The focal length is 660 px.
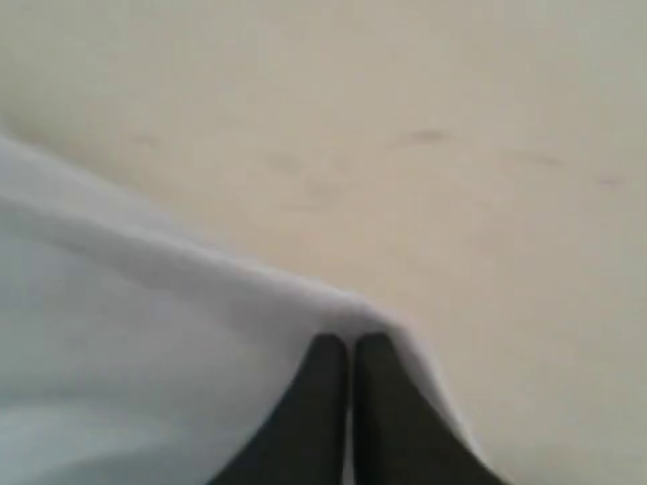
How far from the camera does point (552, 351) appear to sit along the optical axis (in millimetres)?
163

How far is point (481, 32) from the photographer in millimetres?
164

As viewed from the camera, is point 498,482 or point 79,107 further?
point 79,107

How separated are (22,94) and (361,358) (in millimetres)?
96

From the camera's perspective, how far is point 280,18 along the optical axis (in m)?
0.16

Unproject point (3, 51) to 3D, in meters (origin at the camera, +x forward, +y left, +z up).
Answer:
(0.146, 0.069, 0.041)

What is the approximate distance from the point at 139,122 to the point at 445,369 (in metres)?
0.09

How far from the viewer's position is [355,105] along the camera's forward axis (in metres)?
0.16

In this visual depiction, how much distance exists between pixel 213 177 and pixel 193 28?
0.116 ft

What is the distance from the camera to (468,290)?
0.16 metres

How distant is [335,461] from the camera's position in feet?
0.26

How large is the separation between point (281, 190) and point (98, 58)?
5.0cm

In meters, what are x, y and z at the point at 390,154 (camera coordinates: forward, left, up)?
(0.159, -0.016, 0.021)

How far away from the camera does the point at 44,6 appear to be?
0.15 metres

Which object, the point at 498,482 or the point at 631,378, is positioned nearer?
the point at 498,482

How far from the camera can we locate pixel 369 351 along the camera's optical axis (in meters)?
0.11

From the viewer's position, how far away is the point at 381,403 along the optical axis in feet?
0.30

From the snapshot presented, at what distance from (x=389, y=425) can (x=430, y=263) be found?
0.08 metres

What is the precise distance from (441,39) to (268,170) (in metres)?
0.06

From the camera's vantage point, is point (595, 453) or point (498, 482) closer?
point (498, 482)

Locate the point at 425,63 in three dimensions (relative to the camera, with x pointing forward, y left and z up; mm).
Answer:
(161, -25, 45)
